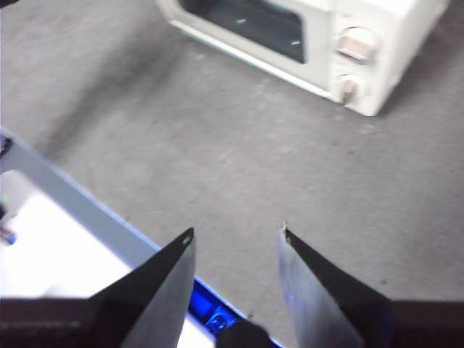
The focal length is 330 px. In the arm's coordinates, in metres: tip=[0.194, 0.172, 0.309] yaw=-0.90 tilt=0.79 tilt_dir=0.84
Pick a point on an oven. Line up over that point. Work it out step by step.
Oven: pixel (327, 43)
Going straight down, the gripper lands at: (276, 287)
Gap right in the image: about 0.073 m
Gap up in the image: about 0.243 m
Image right, in the arm's axes = (cos(yaw), sin(yaw)) = (cos(-0.90), sin(-0.90)) = (0.622, -0.783)
Image up, in the arm's axes = (-sin(yaw), cos(yaw)) = (0.783, 0.622)
Move = gap right * image right + gap up * image up = 0.073 * (0.622, -0.783) + 0.243 * (0.783, 0.622) = (0.236, 0.094) m
New position = tip + move = (0.194, 0.172) + (0.236, 0.094) = (0.430, 0.266) m
Distance to move = sqrt(0.236^2 + 0.094^2) = 0.254 m
Lined up before moving (within 0.02 m)? 0.254 >= 0.02, so no
